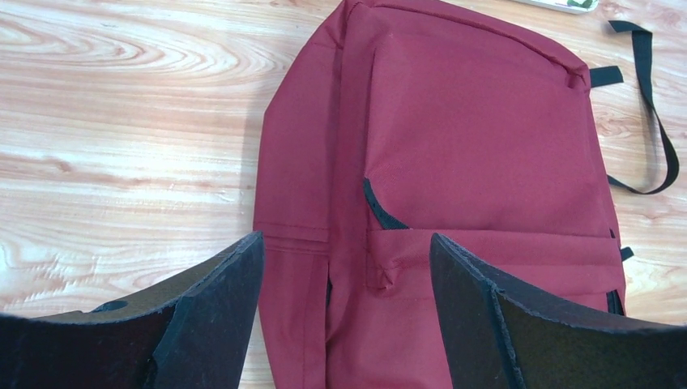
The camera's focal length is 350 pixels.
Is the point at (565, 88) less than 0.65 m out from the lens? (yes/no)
yes
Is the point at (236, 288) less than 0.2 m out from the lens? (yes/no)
yes
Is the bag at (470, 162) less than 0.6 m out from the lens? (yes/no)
yes
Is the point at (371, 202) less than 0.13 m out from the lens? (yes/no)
no
